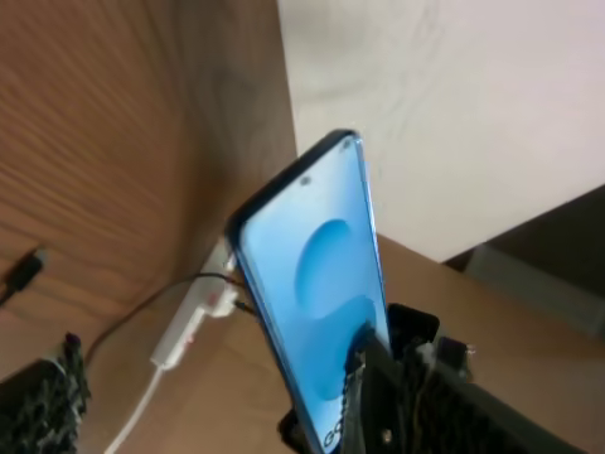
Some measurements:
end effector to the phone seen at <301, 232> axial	2.7 in
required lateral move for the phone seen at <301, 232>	right
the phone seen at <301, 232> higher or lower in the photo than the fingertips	higher
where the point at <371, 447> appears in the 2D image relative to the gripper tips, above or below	below
